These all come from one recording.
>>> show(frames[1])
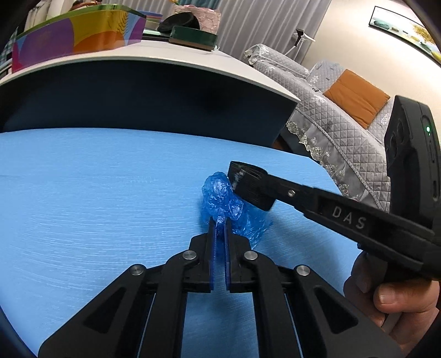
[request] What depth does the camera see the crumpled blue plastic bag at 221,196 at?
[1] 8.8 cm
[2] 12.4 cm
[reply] 2
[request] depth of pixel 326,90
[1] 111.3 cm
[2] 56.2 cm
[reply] 1
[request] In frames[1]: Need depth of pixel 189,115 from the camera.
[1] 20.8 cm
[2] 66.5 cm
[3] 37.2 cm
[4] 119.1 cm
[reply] 1
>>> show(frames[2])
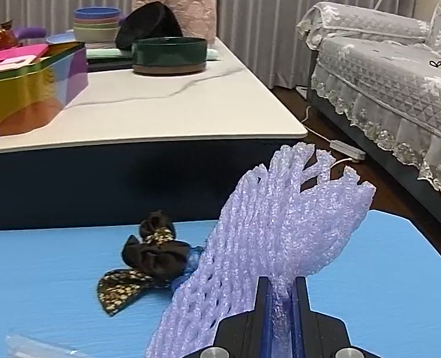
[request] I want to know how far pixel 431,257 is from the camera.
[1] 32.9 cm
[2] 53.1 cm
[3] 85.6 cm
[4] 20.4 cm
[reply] 1
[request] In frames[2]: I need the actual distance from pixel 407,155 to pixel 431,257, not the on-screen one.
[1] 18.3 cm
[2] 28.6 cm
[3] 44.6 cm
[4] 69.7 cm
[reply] 4
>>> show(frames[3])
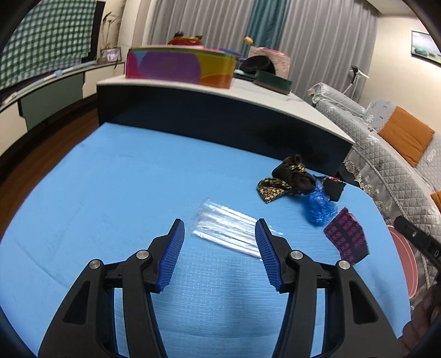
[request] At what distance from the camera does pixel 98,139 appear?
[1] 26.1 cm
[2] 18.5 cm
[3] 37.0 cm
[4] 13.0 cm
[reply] 1
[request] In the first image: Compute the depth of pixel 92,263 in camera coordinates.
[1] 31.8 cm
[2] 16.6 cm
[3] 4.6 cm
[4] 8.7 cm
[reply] 4
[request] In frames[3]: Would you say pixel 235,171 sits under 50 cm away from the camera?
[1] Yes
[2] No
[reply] 1
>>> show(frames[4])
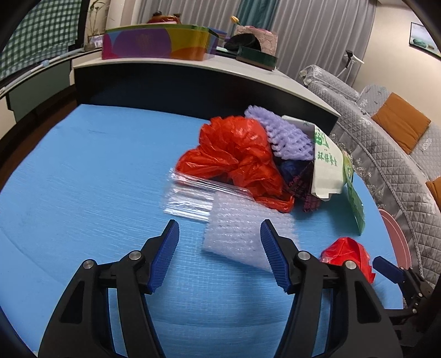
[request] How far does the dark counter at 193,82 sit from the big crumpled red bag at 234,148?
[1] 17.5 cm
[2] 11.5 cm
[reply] 1
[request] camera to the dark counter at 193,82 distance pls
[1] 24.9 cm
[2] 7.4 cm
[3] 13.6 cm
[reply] 1
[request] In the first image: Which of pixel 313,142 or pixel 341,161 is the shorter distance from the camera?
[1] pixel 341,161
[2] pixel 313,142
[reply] 1
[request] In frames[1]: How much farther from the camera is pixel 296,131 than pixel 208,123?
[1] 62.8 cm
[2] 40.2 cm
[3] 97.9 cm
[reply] 1
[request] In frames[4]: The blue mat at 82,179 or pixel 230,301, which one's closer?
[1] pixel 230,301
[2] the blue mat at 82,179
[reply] 1
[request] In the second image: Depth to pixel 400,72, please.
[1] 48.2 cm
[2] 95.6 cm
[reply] 2
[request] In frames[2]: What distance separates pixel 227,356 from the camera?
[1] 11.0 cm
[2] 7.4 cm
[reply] 2
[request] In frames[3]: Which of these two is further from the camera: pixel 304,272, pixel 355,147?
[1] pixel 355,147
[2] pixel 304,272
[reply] 1
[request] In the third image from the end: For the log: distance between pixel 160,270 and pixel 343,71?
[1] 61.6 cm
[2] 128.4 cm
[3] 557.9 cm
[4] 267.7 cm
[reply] 2
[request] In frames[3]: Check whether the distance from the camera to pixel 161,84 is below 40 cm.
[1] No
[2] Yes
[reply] 2
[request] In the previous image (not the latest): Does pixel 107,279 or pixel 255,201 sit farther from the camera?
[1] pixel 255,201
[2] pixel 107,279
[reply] 1
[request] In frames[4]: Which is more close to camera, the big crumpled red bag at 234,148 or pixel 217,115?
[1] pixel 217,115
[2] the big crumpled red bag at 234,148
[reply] 2
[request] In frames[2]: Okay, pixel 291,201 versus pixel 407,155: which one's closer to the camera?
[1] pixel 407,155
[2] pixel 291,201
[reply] 2
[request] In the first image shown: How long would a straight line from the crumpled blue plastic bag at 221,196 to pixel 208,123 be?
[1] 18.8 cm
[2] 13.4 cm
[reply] 2
